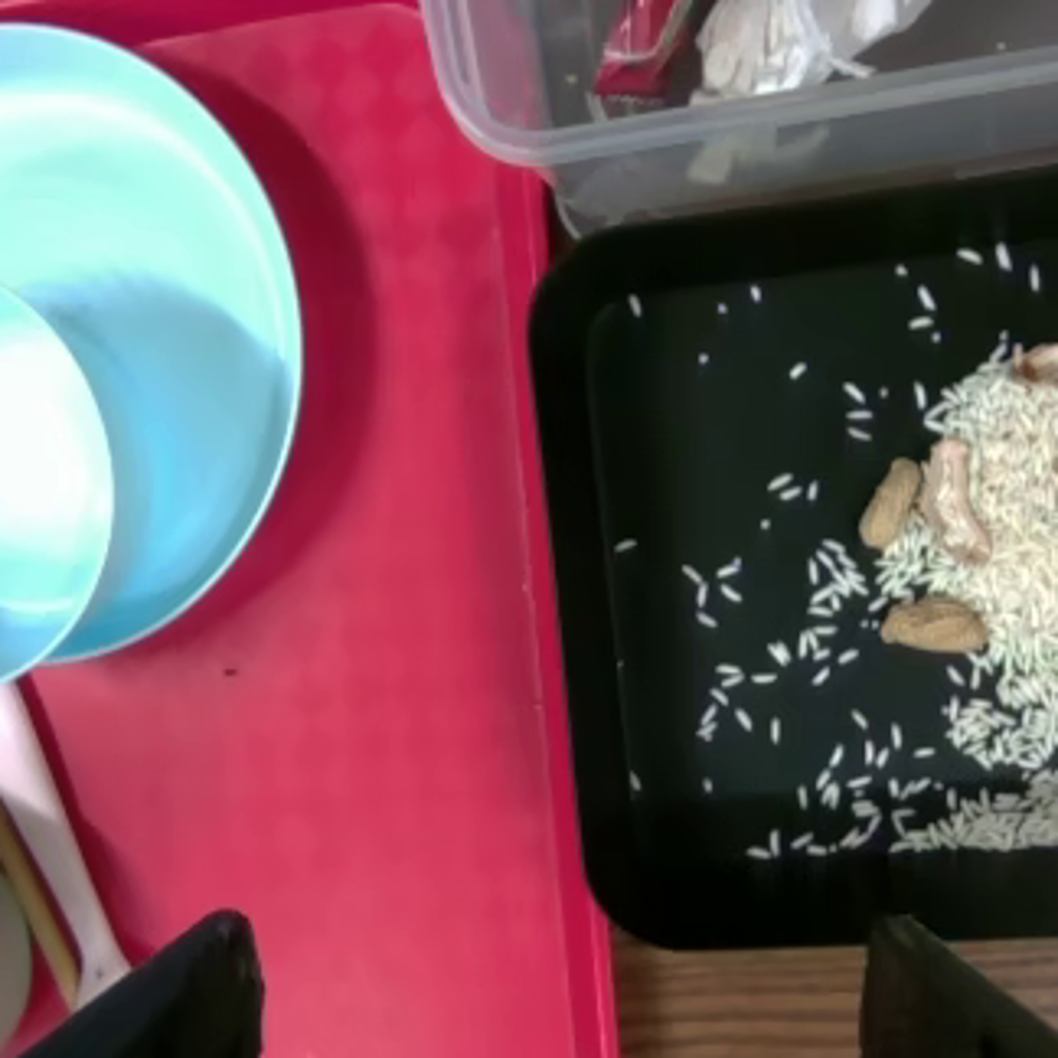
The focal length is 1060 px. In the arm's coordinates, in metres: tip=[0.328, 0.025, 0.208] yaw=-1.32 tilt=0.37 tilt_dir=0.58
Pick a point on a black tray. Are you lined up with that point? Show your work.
Black tray: pixel (605, 644)
Going straight down, the gripper lands at: (654, 639)
Gap right in the picture ≈ -0.014 m
Gap up in the picture ≈ -0.002 m
Picture right, in the arm's axes = (cos(yaw), sin(yaw)) = (cos(-1.32), sin(-1.32)) = (0.248, -0.969)
Picture up, in the arm's axes = (-sin(yaw), cos(yaw)) = (0.969, 0.248)
Move = gap right · picture right + gap up · picture up = -0.014 · (0.248, -0.969) + (-0.002) · (0.969, 0.248) = (-0.005, 0.013) m
Goal = tip + move = (0.328, 0.025) + (-0.005, 0.013) = (0.323, 0.038) m
Distance to move = √((-0.005)² + 0.013²) = 0.014 m
Lined up (within 0.02 m)? 0.014 < 0.02, so yes
